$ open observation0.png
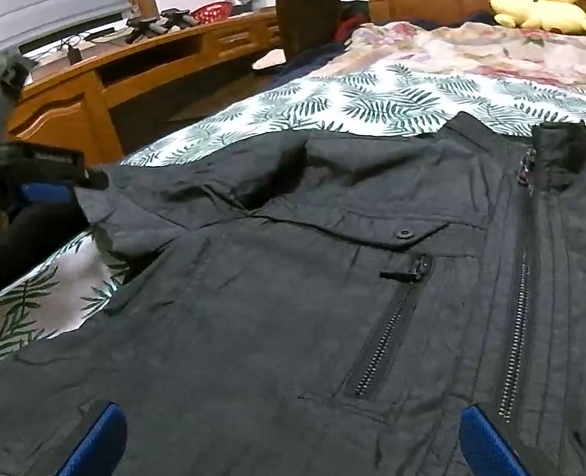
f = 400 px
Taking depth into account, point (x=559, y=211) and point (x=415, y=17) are 1495 millimeters apart.
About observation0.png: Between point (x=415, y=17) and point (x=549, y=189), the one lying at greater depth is point (x=415, y=17).
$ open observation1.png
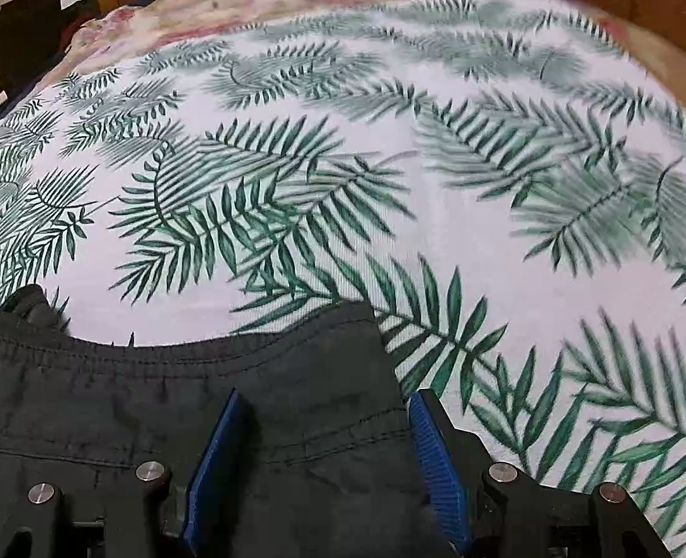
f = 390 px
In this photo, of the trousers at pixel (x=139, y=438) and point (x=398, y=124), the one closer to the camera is the trousers at pixel (x=139, y=438).
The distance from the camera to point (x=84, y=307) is 169 millimeters.
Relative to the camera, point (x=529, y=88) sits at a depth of 250 millimeters.
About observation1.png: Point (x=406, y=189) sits 190 millimeters from the camera.
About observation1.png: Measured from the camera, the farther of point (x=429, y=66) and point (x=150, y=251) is point (x=429, y=66).
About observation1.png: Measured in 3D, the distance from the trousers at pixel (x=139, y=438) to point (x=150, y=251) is 103 millimeters.
